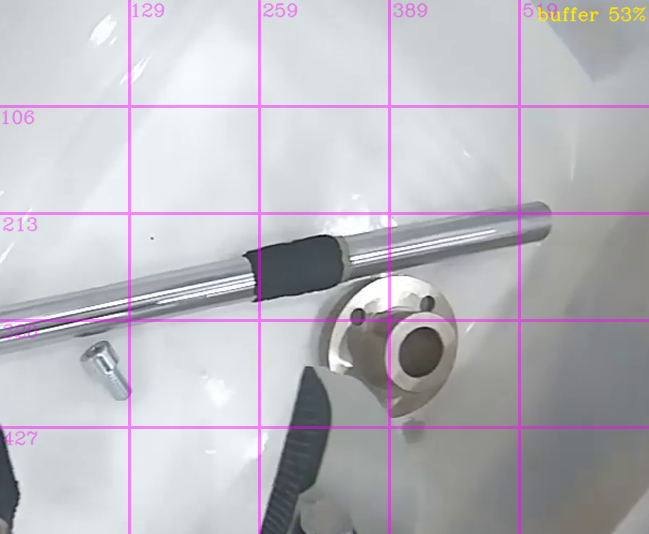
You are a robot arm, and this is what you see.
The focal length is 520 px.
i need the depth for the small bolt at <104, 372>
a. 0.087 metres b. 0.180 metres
b.
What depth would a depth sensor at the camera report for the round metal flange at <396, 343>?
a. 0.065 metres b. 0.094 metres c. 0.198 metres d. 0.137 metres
c.
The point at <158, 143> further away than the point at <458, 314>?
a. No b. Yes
a.
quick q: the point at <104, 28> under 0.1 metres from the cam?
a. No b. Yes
a.
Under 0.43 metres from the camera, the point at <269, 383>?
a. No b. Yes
b.
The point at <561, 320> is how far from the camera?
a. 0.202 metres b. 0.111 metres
a.
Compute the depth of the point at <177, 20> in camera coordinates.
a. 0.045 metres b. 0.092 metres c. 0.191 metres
c.
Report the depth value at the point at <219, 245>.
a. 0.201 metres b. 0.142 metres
a.
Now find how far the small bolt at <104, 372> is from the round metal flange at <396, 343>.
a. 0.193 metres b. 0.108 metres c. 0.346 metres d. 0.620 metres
b.
